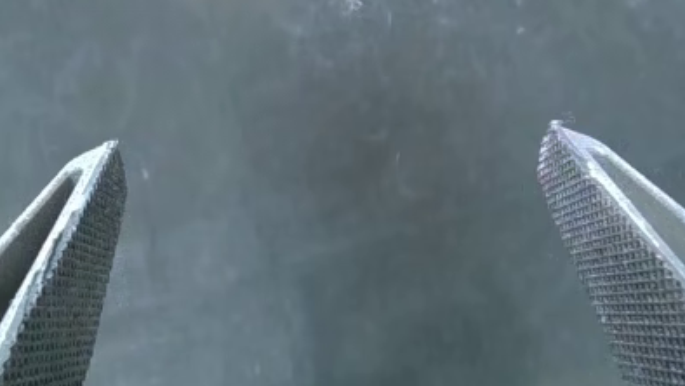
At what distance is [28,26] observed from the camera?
1.356 ft

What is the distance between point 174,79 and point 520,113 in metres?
0.26

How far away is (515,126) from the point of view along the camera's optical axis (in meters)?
0.42

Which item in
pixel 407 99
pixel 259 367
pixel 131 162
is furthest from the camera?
pixel 407 99

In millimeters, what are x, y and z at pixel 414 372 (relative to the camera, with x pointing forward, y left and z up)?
(368, -45, -114)

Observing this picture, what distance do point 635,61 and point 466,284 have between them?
0.22m

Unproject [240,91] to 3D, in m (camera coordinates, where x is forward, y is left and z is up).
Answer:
(0.412, 0.076, 0.076)

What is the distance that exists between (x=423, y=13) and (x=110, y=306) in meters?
0.32

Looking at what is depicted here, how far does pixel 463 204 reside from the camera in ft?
1.32

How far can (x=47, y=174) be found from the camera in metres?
0.38

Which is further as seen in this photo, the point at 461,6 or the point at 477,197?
the point at 461,6

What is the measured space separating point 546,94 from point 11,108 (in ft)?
1.31

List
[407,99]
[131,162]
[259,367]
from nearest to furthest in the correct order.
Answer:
[259,367]
[131,162]
[407,99]

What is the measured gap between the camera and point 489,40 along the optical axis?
0.44 m

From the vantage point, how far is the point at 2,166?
38.0 cm

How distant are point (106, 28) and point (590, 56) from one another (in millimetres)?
373

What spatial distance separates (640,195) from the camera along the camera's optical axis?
0.10m

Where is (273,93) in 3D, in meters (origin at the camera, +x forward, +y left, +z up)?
(0.413, 0.052, 0.075)

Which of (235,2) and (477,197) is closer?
(477,197)

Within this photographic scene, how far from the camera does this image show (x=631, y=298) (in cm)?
9.7

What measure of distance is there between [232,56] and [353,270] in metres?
0.18

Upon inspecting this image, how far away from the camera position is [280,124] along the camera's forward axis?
1.335 ft
